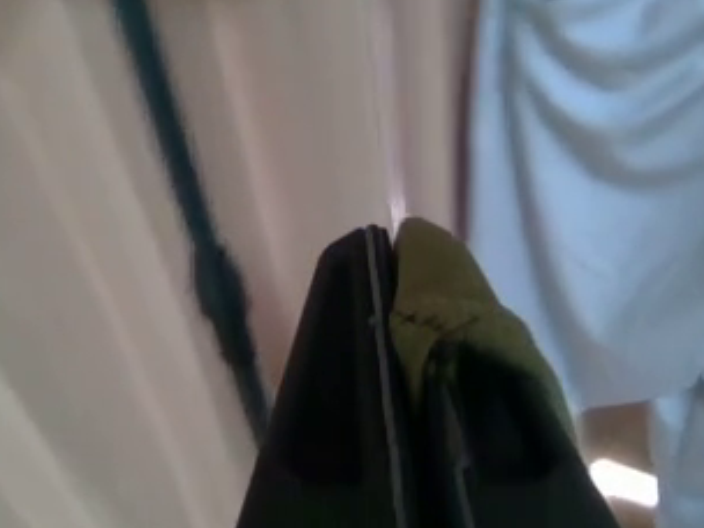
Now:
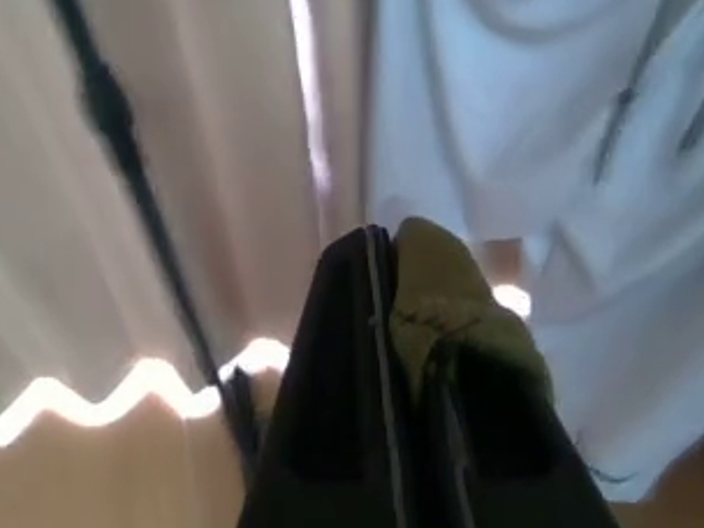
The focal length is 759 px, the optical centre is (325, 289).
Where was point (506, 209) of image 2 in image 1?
[632, 370]
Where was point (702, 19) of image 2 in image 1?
out of view
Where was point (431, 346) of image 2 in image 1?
on the gripper
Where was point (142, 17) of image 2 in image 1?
[224, 206]
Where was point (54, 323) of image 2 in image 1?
out of view
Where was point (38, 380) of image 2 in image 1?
out of view
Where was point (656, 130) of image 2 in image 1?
out of view
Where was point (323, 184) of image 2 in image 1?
hidden
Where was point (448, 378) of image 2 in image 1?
on the gripper
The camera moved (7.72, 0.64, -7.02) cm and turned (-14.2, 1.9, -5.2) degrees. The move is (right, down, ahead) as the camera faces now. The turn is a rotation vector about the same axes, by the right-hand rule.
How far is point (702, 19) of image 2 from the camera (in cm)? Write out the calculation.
Same point in image 1: out of view, so can't triangulate
Estimated depth ≈ 47.7 cm
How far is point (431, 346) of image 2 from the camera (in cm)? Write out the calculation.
Same point in image 1: it moves with the camera, so can't triangulate
Estimated depth ≈ 9.9 cm
